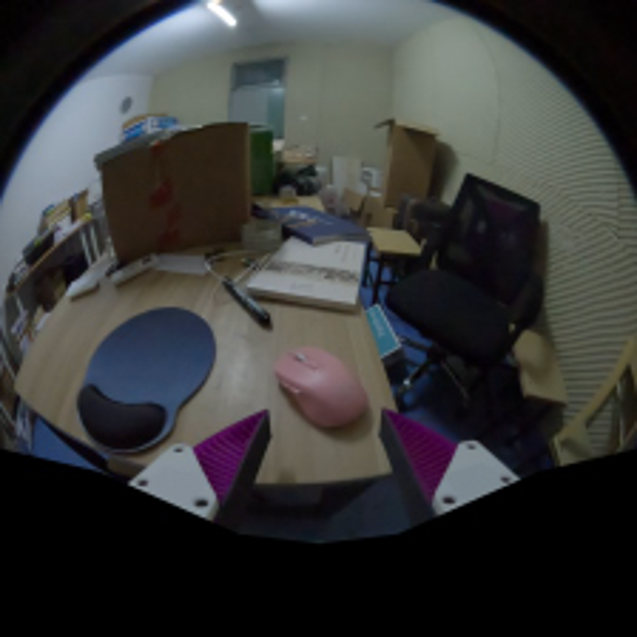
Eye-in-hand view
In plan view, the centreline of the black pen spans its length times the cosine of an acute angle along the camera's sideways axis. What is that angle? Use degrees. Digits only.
47
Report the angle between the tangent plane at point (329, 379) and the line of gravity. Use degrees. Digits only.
88
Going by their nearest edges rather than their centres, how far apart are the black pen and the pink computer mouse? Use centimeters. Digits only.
7.8
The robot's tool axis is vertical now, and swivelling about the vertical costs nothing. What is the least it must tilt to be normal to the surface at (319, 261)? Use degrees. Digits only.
2
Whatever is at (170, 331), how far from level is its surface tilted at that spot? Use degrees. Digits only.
0
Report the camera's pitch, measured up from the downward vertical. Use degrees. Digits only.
50
